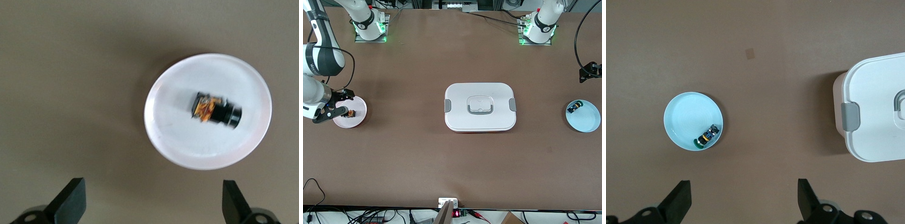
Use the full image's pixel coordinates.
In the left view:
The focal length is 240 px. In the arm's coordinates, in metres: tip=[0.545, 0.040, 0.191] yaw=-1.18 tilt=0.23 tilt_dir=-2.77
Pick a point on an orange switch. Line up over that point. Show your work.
Orange switch: at (215, 109)
Spot straight below the gripper: (163, 97)
Gap right in the picture ~ 0.073 m
Gap up in the picture ~ -0.012 m
Picture right, in the arm's axes = (cos(yaw), sin(yaw)) = (cos(-1.18), sin(-1.18)) = (0.381, -0.925)
Picture up, in the arm's axes = (-sin(yaw), cos(yaw)) = (0.925, 0.381)
Move = gap right * picture right + gap up * picture up = 0.073 * (0.381, -0.925) + (-0.012) * (0.925, 0.381) = (0.017, -0.072) m
New position = tip + move = (0.545, 0.040) + (0.017, -0.072) = (0.562, -0.032) m
Distance to move = sqrt(0.017**2 + (-0.072)**2) = 0.074 m
Already lined up (within 0.02 m)? 0.074 >= 0.02, so no
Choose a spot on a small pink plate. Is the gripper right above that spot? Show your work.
Small pink plate: at (179, 139)
Spot straight below the gripper: (163, 97)
Gap right in the picture ~ 0.024 m
Gap up in the picture ~ -0.074 m
Picture right, in the arm's axes = (cos(yaw), sin(yaw)) = (cos(-1.18), sin(-1.18)) = (0.381, -0.925)
Picture up, in the arm's axes = (-sin(yaw), cos(yaw)) = (0.925, 0.381)
Move = gap right * picture right + gap up * picture up = 0.024 * (0.381, -0.925) + (-0.074) * (0.925, 0.381) = (-0.059, -0.050) m
New position = tip + move = (0.545, 0.040) + (-0.059, -0.050) = (0.486, -0.010) m
Distance to move = sqrt((-0.059)**2 + (-0.050)**2) = 0.077 m
Lined up (within 0.02 m)? 0.077 >= 0.02, so no
